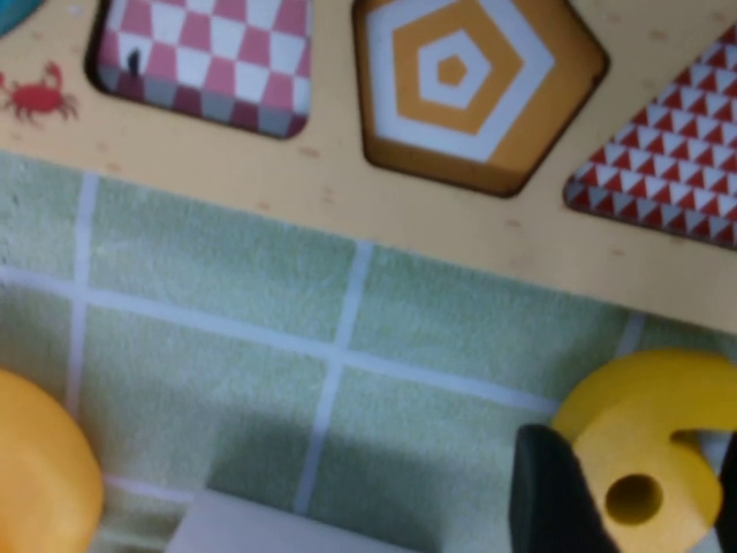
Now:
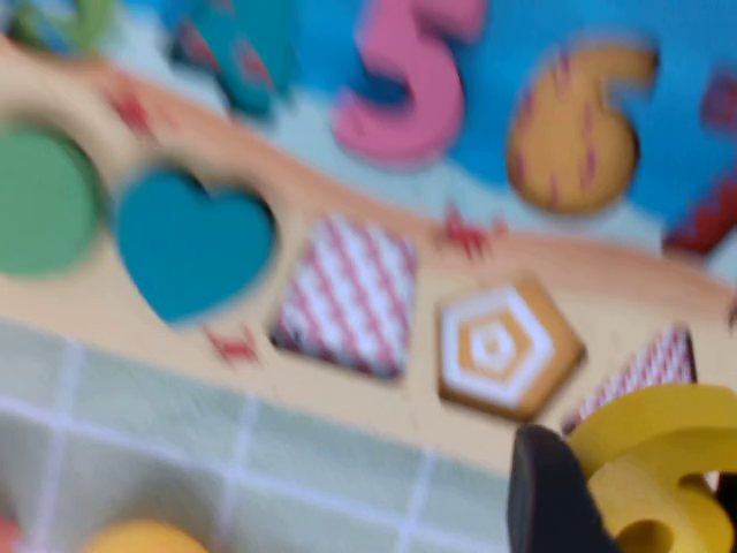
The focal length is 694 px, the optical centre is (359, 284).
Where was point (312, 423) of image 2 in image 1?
[183, 212]
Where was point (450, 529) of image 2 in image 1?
[398, 357]
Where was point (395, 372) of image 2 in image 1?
[295, 123]
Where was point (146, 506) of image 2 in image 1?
out of view
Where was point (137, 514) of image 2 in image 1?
out of view
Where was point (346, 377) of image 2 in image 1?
[217, 131]
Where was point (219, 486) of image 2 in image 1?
[63, 311]
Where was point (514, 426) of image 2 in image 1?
[485, 199]
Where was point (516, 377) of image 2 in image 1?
[489, 120]
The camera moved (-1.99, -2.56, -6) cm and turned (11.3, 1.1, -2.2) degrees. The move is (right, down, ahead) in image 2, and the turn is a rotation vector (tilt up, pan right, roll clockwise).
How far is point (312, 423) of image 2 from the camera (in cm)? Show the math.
Same point in image 1: (183, 212)
Lens distortion: small
Corrected for the turn = (183, 212) rotated by (-11.3, -1.1, 2.2) degrees = (169, 342)
Disparity in x = 169 - 312 = -143 px
Pixels from centre = 169 - 359 = -190 px
Depth = (focal length × move right - pixels from centre × move ahead) / disparity = (694 × (-1.99) - (-190) × (-6)) / (-143) = (-1381.06 - 1140) / (-143) = -2521.06 / (-143) = 17.6 cm
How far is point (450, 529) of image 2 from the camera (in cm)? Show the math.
Same point in image 1: (398, 357)
Lens distortion: small
Corrected for the turn = (398, 357) rotated by (-11.3, -1.1, 2.2) degrees = (380, 501)
Disparity in x = 380 - 450 = -70 px
Pixels from centre = 380 - 359 = 21 px
Depth = (focal length × move right - pixels from centre × move ahead) / disparity = (694 × (-1.99) - 21 × (-6)) / (-70) = (-1381.06 - (-126)) / (-70) = -1255.06 / (-70) = 17.9 cm
